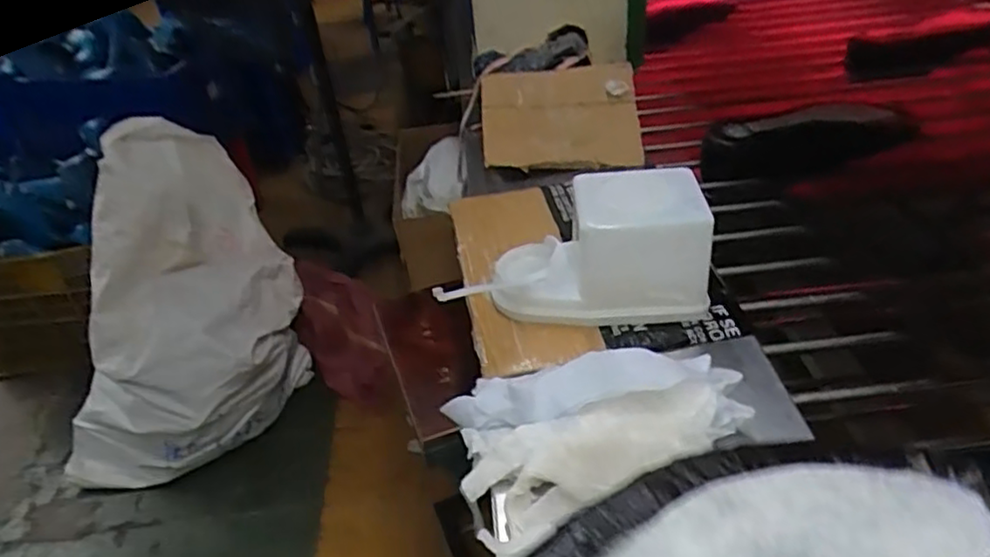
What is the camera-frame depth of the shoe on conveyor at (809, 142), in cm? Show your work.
Edges: (699, 164), (917, 128)
Physical size across the line of sight ~ 30.0 cm
Size in pixels = sqrt((917 - 699)**2 + (164 - 128)**2) = 221 px
Focal length ~ 680 px
Distance = focal length * physical size / size in pixels = 680 * 30.0 / 221 = 92.3 cm
